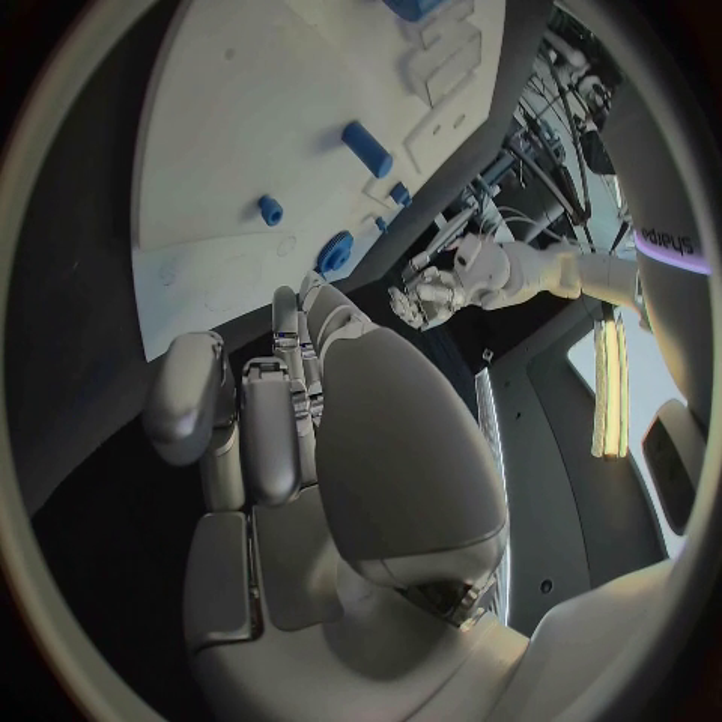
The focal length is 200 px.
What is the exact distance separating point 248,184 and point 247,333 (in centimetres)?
22.6

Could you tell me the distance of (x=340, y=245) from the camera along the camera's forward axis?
258mm

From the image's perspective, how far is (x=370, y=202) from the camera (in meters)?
0.235

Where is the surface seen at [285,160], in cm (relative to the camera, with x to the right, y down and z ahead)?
(-4.5, -10.3, 10.2)

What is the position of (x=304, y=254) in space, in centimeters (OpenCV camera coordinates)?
(-6.2, -10.3, 23.1)

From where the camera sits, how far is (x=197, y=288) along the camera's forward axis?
0.139 meters

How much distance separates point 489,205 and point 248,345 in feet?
5.223

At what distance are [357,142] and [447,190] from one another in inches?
18.59

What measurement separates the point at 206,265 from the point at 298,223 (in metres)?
0.087

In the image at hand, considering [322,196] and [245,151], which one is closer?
[245,151]

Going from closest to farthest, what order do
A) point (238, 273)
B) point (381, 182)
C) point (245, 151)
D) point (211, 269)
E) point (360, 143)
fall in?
point (245, 151) < point (360, 143) < point (211, 269) < point (238, 273) < point (381, 182)

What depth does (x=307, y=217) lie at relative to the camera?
0.176 metres

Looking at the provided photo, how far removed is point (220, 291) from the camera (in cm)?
16.7

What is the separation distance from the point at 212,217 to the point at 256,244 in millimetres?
66

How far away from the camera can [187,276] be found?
120 millimetres

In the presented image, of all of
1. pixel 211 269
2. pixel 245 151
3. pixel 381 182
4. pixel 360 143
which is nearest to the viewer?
pixel 245 151

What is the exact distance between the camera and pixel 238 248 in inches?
5.70

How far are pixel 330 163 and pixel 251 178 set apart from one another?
0.067 metres

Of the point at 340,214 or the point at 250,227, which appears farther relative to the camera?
the point at 340,214

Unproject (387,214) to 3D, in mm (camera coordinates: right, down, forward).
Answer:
(53, -195, 302)

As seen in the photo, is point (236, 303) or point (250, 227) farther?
point (236, 303)

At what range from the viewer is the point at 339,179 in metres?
0.155

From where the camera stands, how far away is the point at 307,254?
238 mm
